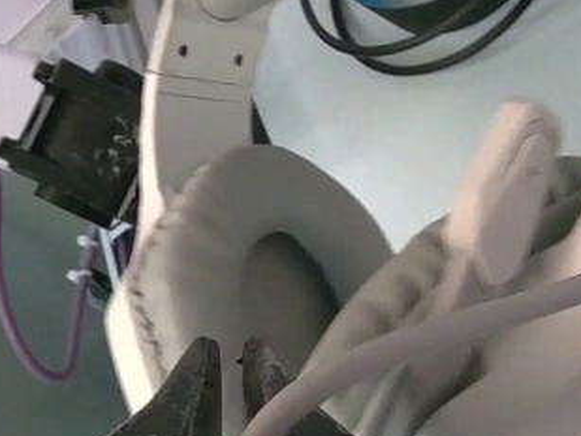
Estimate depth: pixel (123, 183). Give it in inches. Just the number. 17.7
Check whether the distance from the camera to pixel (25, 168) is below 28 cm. No.
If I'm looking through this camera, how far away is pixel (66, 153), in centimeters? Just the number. 43.8
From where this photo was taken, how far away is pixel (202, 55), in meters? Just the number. 0.261
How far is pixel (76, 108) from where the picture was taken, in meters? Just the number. 0.438
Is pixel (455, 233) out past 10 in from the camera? No.
